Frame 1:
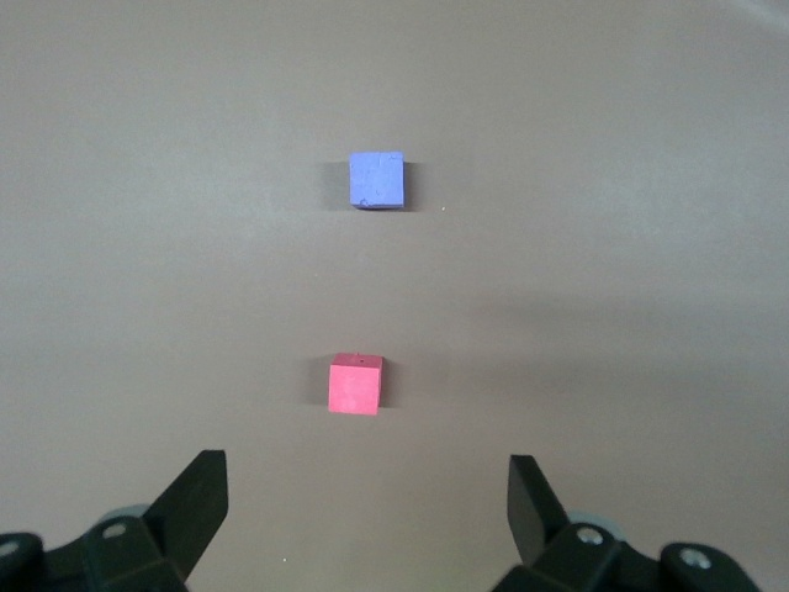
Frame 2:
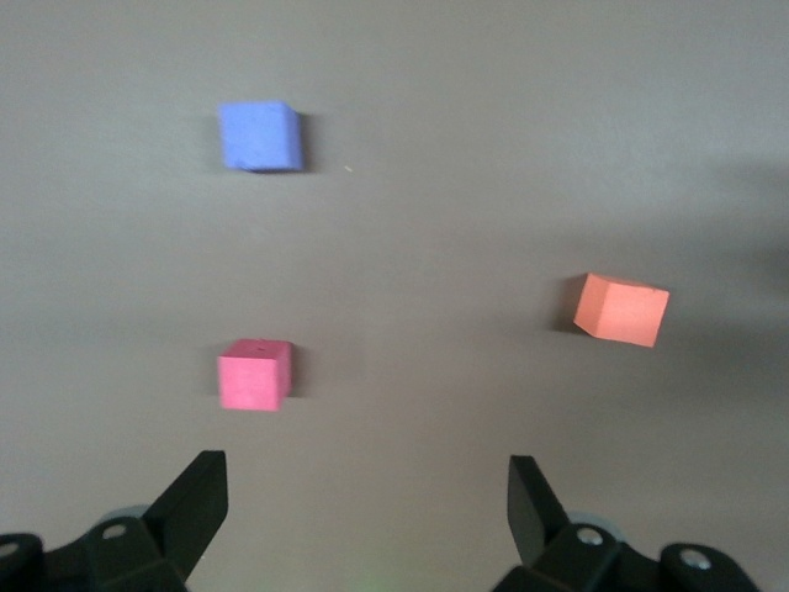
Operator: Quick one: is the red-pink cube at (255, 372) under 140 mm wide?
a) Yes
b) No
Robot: a) Yes
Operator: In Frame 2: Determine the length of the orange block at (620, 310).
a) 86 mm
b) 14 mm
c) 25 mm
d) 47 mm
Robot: a) 86 mm
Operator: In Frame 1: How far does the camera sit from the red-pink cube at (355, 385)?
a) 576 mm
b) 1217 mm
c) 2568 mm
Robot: a) 576 mm
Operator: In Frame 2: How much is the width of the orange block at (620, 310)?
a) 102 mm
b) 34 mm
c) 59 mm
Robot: c) 59 mm
